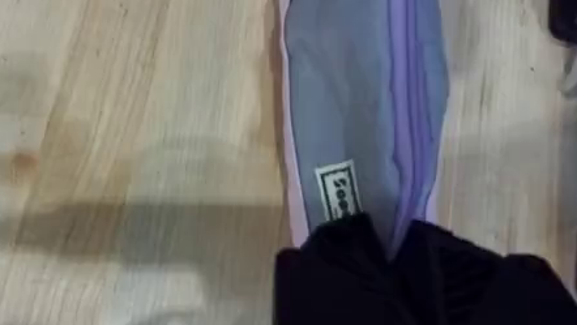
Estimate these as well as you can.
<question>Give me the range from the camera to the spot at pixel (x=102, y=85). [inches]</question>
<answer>9.9 in</answer>
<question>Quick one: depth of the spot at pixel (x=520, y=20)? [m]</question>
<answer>0.331 m</answer>
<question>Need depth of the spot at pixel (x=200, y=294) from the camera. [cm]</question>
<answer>23.8 cm</answer>
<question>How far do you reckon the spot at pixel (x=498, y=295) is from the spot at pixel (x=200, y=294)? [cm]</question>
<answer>15.2 cm</answer>
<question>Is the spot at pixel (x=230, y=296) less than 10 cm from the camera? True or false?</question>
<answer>false</answer>
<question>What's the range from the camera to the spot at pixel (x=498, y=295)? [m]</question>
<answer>0.131 m</answer>
